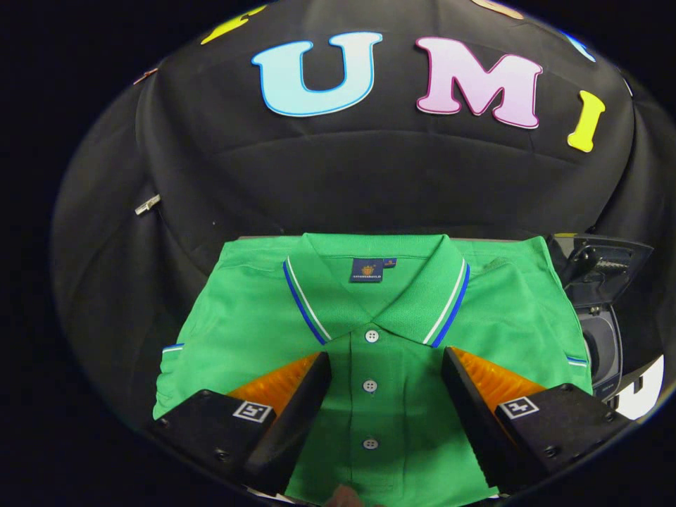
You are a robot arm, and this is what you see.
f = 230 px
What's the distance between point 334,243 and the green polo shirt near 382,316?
10.1 centimeters.
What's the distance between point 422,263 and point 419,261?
0.3 centimeters.
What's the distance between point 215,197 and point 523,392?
86.7 centimeters.
